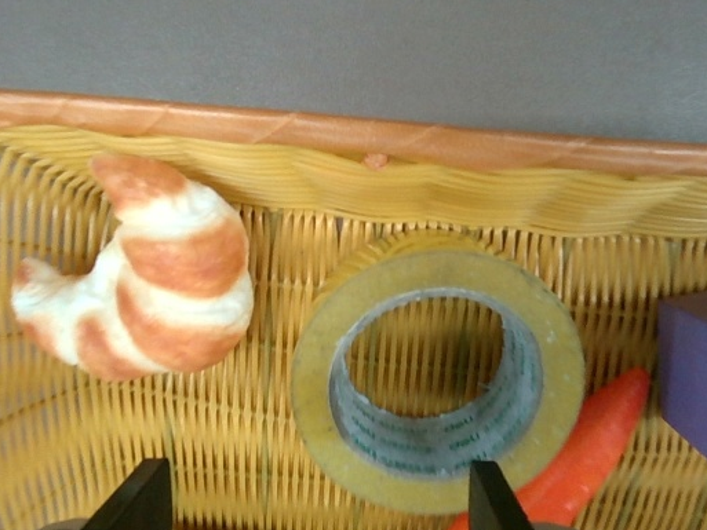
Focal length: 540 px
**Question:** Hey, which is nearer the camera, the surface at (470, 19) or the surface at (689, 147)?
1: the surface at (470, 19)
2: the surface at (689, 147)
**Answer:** 2

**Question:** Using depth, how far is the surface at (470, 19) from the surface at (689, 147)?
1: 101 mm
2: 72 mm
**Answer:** 1

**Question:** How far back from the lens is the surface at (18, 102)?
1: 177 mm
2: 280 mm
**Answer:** 1

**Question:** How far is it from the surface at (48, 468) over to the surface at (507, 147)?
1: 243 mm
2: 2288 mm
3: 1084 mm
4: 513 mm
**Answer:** 1

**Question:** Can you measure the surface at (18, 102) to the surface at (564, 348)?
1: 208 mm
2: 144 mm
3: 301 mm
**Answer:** 1

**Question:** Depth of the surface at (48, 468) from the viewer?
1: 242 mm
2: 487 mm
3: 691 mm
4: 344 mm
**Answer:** 1

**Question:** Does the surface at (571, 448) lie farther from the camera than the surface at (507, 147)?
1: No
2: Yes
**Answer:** 2

